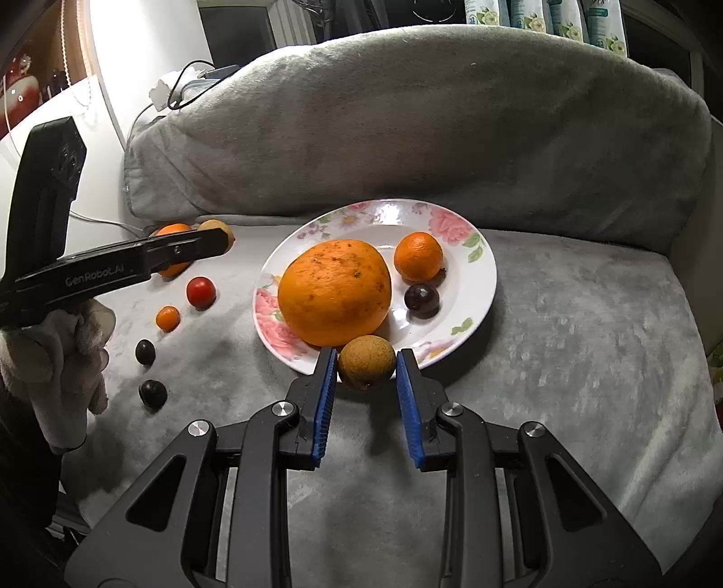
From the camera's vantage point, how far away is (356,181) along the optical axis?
0.839ft

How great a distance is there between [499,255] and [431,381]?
16.6 centimetres

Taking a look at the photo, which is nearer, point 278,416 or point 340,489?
point 278,416

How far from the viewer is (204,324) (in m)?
0.23

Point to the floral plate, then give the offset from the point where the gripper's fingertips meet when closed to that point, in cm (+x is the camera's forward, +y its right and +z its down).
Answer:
[478, 289], offset (3.8, 7.3, -3.4)

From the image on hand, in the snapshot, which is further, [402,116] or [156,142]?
[156,142]

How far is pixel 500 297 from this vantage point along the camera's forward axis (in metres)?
0.19

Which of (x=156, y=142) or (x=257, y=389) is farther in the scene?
(x=156, y=142)

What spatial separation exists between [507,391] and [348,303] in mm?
108

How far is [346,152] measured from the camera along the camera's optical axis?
0.23 metres

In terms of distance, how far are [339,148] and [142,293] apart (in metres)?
0.32

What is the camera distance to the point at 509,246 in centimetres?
22.4

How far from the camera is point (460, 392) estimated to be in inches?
5.80

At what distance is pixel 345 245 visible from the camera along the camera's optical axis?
16.8 centimetres

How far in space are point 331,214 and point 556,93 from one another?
0.23 meters

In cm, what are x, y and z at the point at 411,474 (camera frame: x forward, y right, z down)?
(12.0, 2.5, 9.8)

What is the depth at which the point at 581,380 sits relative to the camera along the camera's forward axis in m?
0.13

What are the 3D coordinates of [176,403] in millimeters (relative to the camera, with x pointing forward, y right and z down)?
(173, -150, 94)
